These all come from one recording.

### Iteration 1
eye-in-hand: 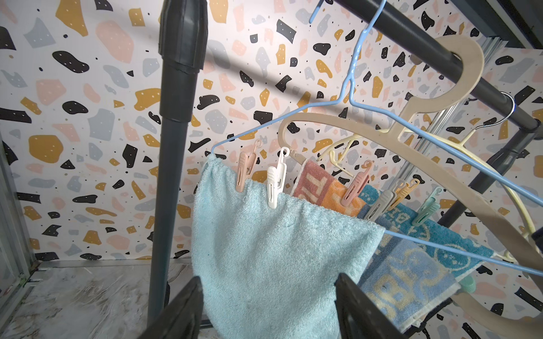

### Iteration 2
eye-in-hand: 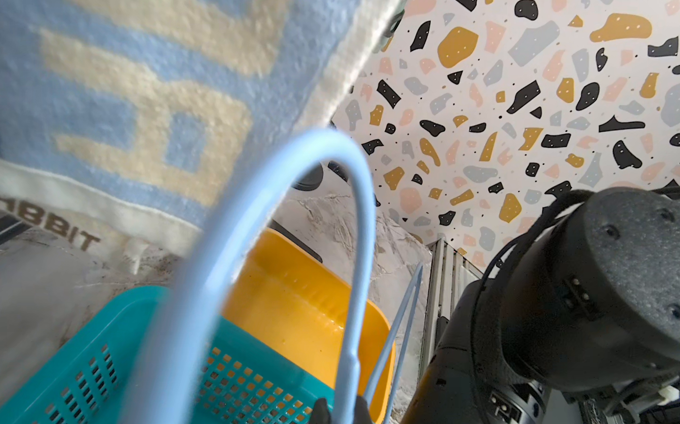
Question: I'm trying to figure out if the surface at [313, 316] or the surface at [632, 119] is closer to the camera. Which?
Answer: The nearer to the camera, of the surface at [313, 316] and the surface at [632, 119], is the surface at [313, 316].

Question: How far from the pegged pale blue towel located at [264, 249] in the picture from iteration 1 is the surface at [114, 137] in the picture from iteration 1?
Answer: The pegged pale blue towel located at [264, 249] in the picture from iteration 1 lies at a distance from the surface at [114, 137] in the picture from iteration 1 of about 426 millimeters.

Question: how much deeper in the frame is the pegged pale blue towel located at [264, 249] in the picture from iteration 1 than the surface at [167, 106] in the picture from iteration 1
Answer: The camera's distance to the pegged pale blue towel located at [264, 249] in the picture from iteration 1 is greater than its distance to the surface at [167, 106] in the picture from iteration 1 by 113 millimeters.

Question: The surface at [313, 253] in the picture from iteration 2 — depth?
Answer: Looking through the camera, the surface at [313, 253] in the picture from iteration 2 is about 506 millimeters away.

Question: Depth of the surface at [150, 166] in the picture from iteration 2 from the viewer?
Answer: Seen from the camera, the surface at [150, 166] in the picture from iteration 2 lies at a depth of 97 millimeters.

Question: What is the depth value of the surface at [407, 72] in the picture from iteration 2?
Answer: The camera's distance to the surface at [407, 72] in the picture from iteration 2 comes out to 617 millimeters.

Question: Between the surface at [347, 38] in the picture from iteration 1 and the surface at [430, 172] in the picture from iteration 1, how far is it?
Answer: The surface at [347, 38] in the picture from iteration 1 lies at a distance from the surface at [430, 172] in the picture from iteration 1 of about 439 millimeters.

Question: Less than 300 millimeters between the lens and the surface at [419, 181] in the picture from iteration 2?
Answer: No

